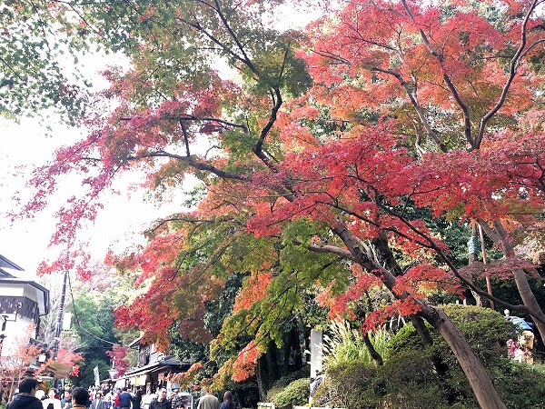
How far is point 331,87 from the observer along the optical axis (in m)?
13.8

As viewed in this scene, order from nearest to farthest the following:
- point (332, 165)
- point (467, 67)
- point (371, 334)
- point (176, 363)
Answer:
point (332, 165), point (467, 67), point (371, 334), point (176, 363)

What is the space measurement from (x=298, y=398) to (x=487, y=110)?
874cm

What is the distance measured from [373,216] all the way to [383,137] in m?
1.34

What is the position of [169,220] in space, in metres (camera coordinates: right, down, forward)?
(-1.98, 0.31, 9.62)

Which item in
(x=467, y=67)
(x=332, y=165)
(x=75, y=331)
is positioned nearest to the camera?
(x=332, y=165)

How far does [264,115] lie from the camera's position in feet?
31.6

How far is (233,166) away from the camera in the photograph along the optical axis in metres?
8.84

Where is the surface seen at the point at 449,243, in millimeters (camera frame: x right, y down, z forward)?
(6244, 1364, 17703)

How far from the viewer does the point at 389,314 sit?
8.12 m

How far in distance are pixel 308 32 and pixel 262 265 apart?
506cm

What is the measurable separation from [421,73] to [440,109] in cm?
431

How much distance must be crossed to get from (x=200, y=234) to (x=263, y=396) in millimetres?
9009

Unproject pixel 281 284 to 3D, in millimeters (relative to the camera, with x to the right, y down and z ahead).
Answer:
(166, 1542, 9609)

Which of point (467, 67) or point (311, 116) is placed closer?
point (467, 67)

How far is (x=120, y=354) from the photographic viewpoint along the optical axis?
3953cm

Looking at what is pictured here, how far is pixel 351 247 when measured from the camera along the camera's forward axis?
27.9ft

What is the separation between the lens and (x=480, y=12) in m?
21.2

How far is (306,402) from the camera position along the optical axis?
43.9 feet

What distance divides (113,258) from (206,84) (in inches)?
163

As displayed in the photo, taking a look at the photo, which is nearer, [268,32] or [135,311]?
[268,32]

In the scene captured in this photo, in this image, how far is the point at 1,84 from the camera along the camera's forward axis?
274 inches

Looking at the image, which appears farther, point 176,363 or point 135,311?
point 176,363
